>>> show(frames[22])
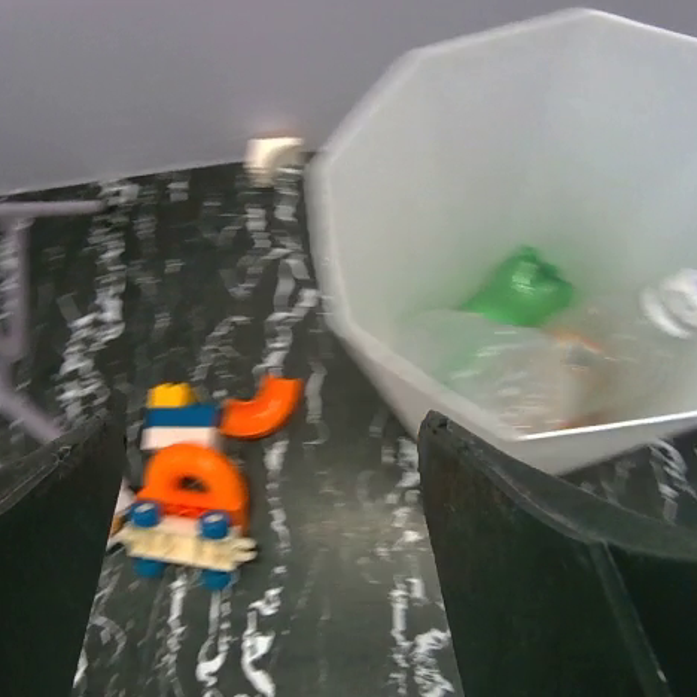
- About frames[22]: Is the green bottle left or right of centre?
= right
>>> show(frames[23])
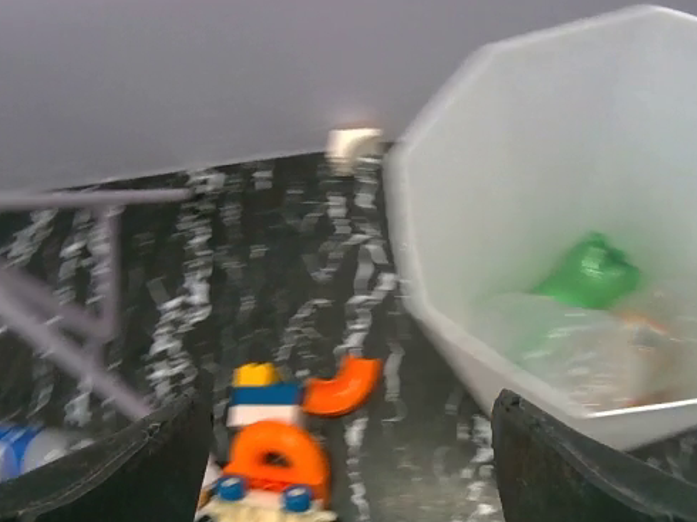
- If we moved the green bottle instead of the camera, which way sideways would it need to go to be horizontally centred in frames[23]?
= left
